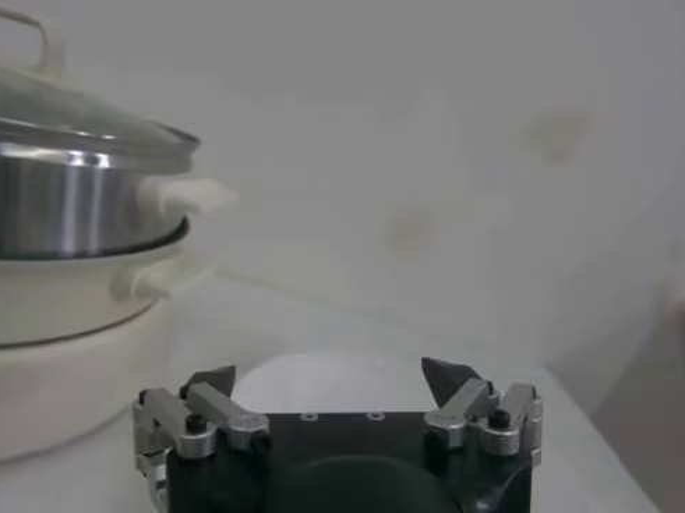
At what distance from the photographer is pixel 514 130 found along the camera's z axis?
648 mm

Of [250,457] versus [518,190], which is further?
[518,190]

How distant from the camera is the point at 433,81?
641 millimetres

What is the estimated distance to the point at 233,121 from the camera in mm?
678

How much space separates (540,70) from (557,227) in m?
0.216

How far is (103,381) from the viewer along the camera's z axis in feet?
1.043

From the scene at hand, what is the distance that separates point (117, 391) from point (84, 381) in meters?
0.039

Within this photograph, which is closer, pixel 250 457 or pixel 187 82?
pixel 250 457

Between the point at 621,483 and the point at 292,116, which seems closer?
the point at 621,483

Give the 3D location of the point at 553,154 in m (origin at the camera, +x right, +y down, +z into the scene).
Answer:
(0.288, -0.141, 0.653)

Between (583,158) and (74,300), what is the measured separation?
643 millimetres

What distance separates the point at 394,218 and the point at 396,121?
0.449ft

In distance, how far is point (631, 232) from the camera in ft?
2.205

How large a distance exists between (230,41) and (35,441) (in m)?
0.567

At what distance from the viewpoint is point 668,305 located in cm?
69.5

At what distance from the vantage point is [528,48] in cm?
62.1

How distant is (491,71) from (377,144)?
17.6 cm

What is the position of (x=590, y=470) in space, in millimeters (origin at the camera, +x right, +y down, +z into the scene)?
(248, 215, 471)

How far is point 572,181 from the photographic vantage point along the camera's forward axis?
2.166 feet

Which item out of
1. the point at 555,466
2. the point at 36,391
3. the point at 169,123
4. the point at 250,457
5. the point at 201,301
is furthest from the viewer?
the point at 169,123

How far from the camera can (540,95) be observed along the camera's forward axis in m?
0.635

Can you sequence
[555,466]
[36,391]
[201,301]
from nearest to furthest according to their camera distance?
[36,391] < [555,466] < [201,301]

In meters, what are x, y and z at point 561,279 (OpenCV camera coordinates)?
(0.321, 0.034, 0.697)
